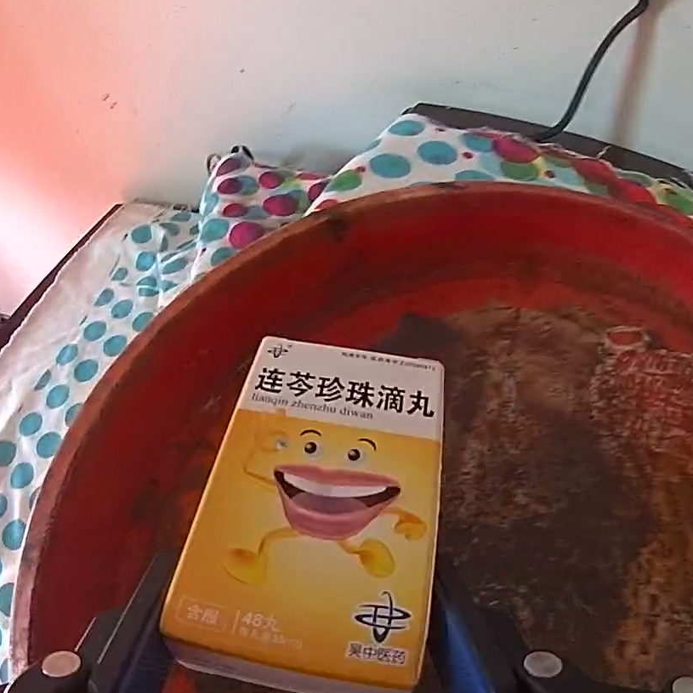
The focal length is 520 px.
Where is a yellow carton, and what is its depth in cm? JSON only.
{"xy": [302, 581], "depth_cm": 10.0}
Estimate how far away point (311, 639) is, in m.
0.09
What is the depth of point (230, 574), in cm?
10.0
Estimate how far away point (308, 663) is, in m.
0.09
